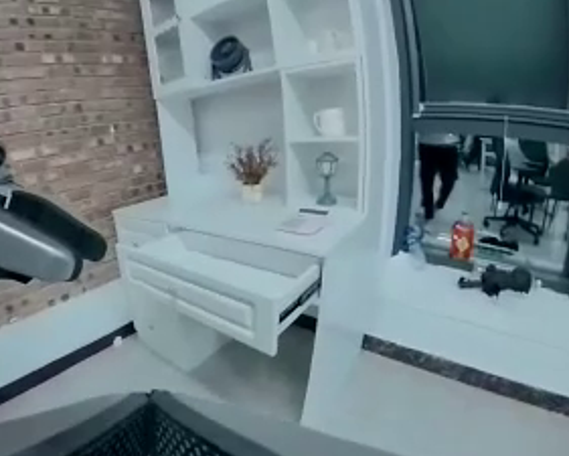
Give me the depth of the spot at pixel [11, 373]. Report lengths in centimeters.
90.4
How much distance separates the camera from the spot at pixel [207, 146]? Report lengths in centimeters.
169.0
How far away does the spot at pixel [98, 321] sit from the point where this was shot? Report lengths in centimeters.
132.0
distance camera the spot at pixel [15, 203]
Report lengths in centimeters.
17.0
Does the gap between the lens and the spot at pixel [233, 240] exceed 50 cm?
Yes
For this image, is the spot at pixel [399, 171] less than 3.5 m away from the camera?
Yes
